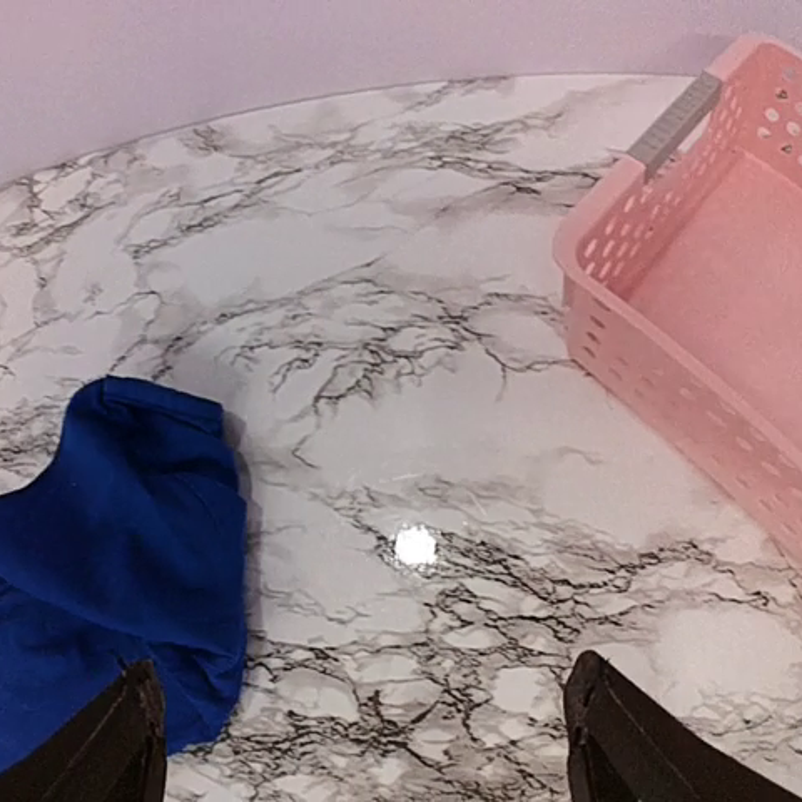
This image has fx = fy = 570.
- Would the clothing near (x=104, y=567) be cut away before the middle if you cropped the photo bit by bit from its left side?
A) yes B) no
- A
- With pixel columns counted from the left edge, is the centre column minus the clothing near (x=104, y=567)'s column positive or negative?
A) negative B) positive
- B
